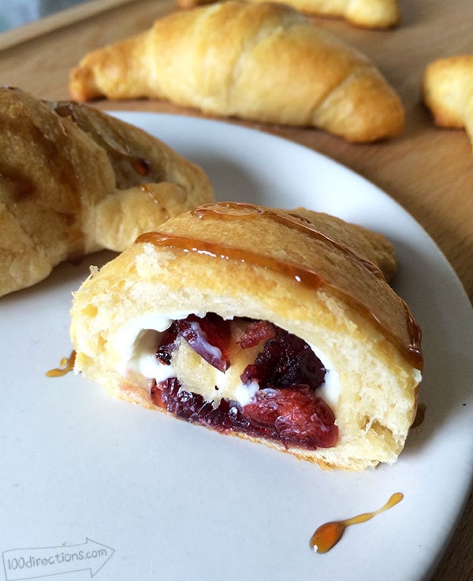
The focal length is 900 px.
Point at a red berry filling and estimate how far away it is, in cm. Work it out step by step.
Position in the image: (271, 373)
Opposite edges: (161, 344), (334, 418)
Span in the image = √((334 - 161)² + (418 - 344)²) = 188 px
True span ≈ 3.0 cm
Distance from the camera = focal length × true span / span in the image = 900 × 3.0 / 188 = 14.4 cm
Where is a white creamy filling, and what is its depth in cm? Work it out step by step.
Position in the image: (225, 383)
Opposite edges: (113, 342), (339, 396)
Span in the image = √((339 - 113)² + (396 - 342)²) = 232 px
True span ≈ 3.8 cm
Distance from the camera = focal length × true span / span in the image = 900 × 3.8 / 232 = 14.7 cm
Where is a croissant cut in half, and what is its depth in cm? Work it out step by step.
Position in the image: (258, 333)
Opposite edges: (80, 288), (418, 373)
Span in the image = √((418 - 80)² + (373 - 288)²) = 349 px
True span ≈ 5.4 cm
Distance from the camera = focal length × true span / span in the image = 900 × 5.4 / 349 = 13.9 cm
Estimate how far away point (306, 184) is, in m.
0.188
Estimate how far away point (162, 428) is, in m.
0.148
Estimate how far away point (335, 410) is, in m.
0.141
